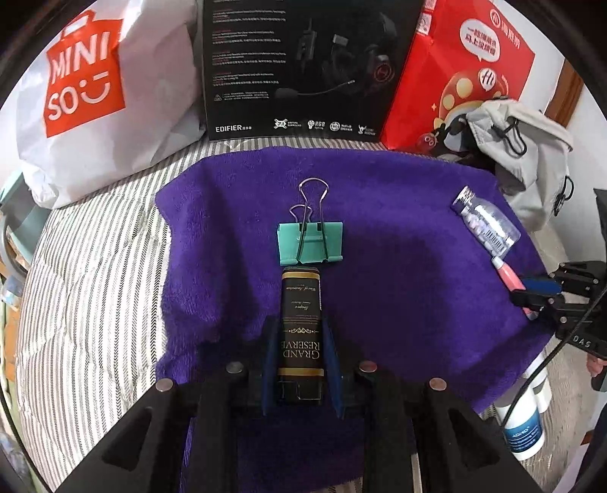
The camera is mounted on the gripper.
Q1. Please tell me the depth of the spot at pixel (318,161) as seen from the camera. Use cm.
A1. 17.2

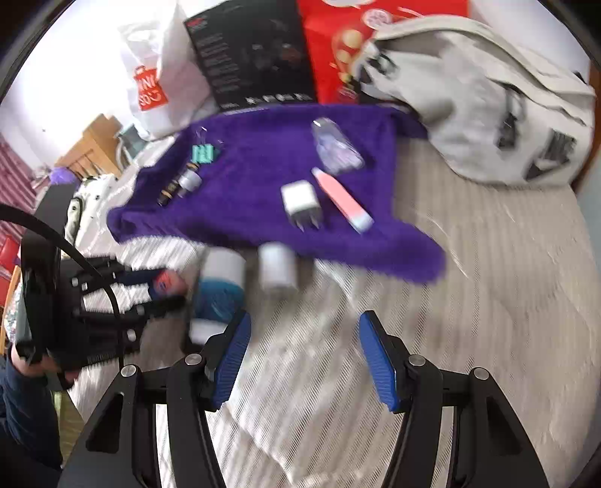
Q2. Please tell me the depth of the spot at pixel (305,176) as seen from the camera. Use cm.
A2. 24.0

